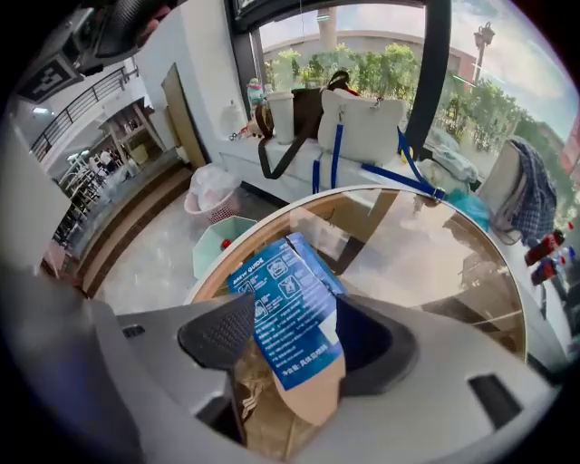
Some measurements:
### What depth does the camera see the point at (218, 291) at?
About 13.3 cm from the camera.

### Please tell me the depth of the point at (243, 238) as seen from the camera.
Somewhere near 16.2 cm.

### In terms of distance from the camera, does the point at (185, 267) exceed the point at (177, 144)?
no

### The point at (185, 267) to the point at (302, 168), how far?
approx 76.7 cm

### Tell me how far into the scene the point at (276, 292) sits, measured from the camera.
It's about 11.3 cm away.

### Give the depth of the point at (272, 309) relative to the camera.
Estimated at 10.6 cm.

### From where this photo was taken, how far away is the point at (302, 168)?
It's roughly 44.6 cm from the lens.

